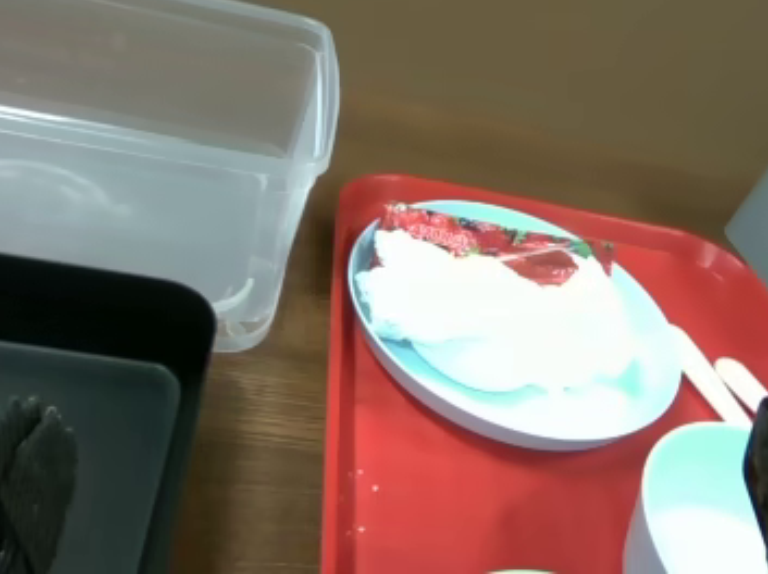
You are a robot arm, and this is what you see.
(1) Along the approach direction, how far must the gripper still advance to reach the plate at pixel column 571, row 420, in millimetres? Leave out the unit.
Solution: 184
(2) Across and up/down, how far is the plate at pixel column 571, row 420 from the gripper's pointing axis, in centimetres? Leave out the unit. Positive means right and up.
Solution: (+7.7, -17.8)
